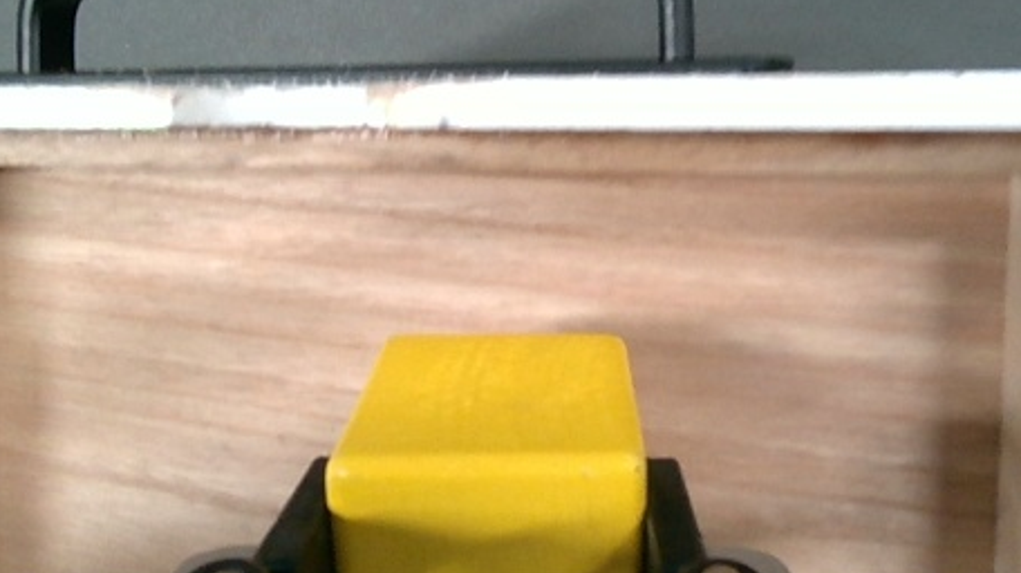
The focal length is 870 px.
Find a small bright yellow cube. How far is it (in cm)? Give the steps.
Location: (484, 518)
Edge pixels: (335, 531), (642, 523)
Size in pixels = √((642 − 335)² + (531 − 523)²) = 307 px
Real size ≈ 4.6 cm
Distance = focal length × real size ÷ size in pixels = 870 × 4.6 ÷ 307 = 13.0 cm
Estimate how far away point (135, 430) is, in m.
0.257
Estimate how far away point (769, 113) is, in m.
0.158
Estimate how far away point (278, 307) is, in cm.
24.2
